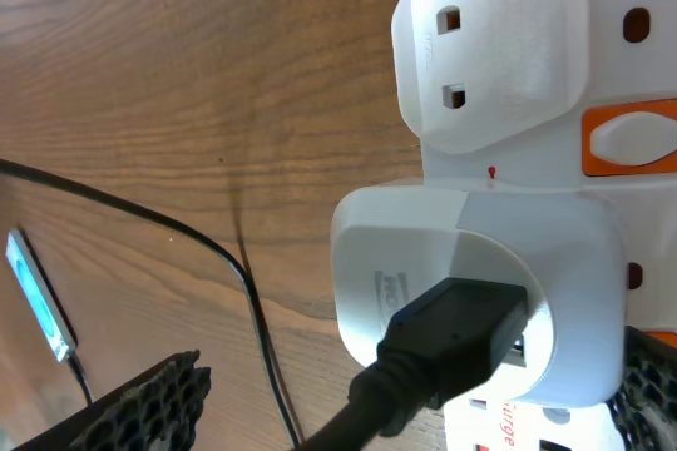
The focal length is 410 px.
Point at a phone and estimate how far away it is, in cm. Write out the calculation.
Position in the image: (23, 262)
Edge pixels: (9, 233), (67, 352)
Size in the image = √((67 - 9)² + (352 - 233)²) = 132 px
Physical size ≈ 14.7 cm
Depth = focal length × physical size / size in the image = 410 × 14.7 / 132 = 45.7 cm
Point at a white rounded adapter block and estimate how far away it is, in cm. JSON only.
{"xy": [419, 236], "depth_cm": 8.4}
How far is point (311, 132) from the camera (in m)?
0.173
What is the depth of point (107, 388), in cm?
40.2
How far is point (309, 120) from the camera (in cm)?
17.2
